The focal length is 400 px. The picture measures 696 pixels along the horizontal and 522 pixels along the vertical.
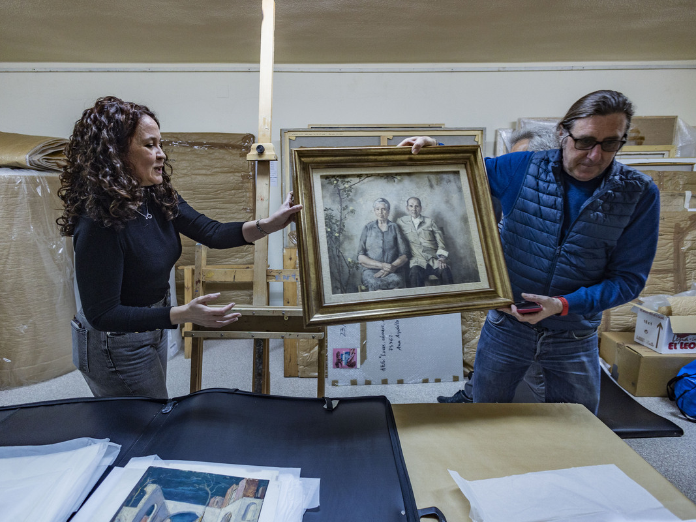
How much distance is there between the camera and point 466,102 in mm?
3019

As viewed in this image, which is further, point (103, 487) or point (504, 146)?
point (504, 146)

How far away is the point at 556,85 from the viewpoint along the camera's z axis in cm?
300

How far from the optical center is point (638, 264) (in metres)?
1.16

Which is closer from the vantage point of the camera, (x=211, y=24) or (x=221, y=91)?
(x=211, y=24)

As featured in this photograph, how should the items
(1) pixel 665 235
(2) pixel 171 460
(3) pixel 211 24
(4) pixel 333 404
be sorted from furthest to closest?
(1) pixel 665 235, (3) pixel 211 24, (4) pixel 333 404, (2) pixel 171 460

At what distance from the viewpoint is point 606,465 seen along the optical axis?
2.74 ft

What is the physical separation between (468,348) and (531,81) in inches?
79.7

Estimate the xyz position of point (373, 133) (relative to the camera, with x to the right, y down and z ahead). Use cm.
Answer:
(18, -93, 292)

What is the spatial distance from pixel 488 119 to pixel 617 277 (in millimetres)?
2190

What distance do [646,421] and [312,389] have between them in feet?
6.14

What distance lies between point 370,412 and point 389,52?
2.49 meters

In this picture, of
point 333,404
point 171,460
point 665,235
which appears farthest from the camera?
point 665,235

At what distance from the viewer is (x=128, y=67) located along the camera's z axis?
9.47 feet

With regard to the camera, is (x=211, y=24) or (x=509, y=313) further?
(x=211, y=24)

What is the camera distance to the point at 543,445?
2.99 feet

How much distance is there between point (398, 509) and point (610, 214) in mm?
955

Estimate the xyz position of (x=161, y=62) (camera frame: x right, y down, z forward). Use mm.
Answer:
(-1345, -1432, 2895)

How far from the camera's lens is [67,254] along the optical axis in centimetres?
259

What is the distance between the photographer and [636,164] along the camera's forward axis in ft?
9.45

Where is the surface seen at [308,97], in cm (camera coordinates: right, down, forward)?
(-30, -122, 300)

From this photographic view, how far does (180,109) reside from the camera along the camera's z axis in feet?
9.81

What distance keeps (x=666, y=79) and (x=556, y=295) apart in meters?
2.87
